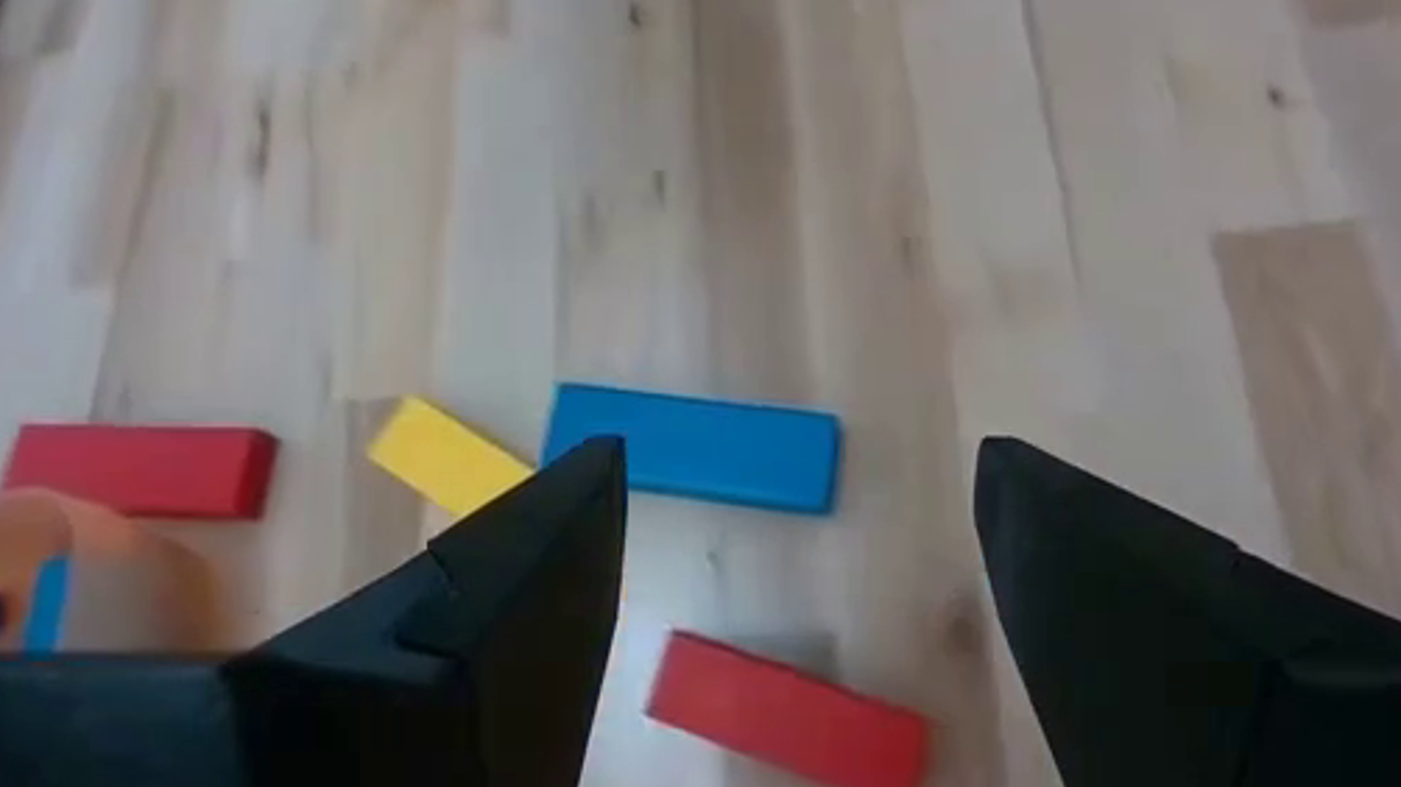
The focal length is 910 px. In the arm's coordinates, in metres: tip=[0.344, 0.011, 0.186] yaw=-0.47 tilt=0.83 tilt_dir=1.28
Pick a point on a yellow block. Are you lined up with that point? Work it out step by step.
Yellow block: at (447, 453)
Going straight down, the gripper lands at: (877, 655)
Error right in the picture ≈ -0.128 m
Error up in the picture ≈ 0.060 m
Picture right, in the arm's axes = (cos(yaw), sin(yaw)) = (cos(-0.47), sin(-0.47)) = (0.892, -0.453)
Picture up, in the arm's axes = (-sin(yaw), cos(yaw)) = (0.453, 0.892)
Move = error right × picture right + error up × picture up = -0.128 × (0.892, -0.453) + 0.060 × (0.453, 0.892) = (-0.087, 0.112) m
Goal = tip + move = (0.344, 0.011) + (-0.087, 0.112) = (0.257, 0.123) m
Distance to move = √((-0.087)² + 0.112²) = 0.142 m
Lined up (within 0.02 m)? 0.142 ≥ 0.02, so no
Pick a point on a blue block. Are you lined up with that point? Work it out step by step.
Blue block: at (690, 450)
Going straight down, the gripper lands at: (877, 655)
Error right in the picture ≈ -0.050 m
Error up in the picture ≈ 0.057 m
Picture right, in the arm's axes = (cos(yaw), sin(yaw)) = (cos(-0.47), sin(-0.47)) = (0.892, -0.453)
Picture up, in the arm's axes = (-sin(yaw), cos(yaw)) = (0.453, 0.892)
Move = error right × picture right + error up × picture up = -0.050 × (0.892, -0.453) + 0.057 × (0.453, 0.892) = (-0.019, 0.073) m
Goal = tip + move = (0.344, 0.011) + (-0.019, 0.073) = (0.325, 0.084) m
Distance to move = √((-0.019)² + 0.073²) = 0.075 m
Lined up (within 0.02 m)? 0.075 ≥ 0.02, so no
